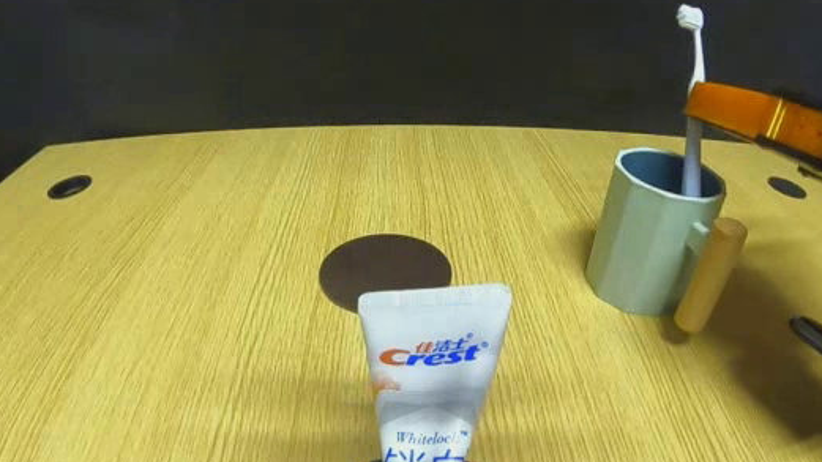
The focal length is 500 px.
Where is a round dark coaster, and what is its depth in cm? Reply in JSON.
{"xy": [382, 260], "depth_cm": 38.3}
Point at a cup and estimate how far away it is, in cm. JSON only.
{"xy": [669, 245], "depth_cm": 30.3}
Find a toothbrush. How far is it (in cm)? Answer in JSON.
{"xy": [691, 185], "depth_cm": 29.6}
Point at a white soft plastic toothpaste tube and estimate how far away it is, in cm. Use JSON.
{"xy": [439, 363], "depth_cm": 12.6}
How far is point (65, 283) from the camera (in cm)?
33.1
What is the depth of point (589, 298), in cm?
35.7
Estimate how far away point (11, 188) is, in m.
0.46
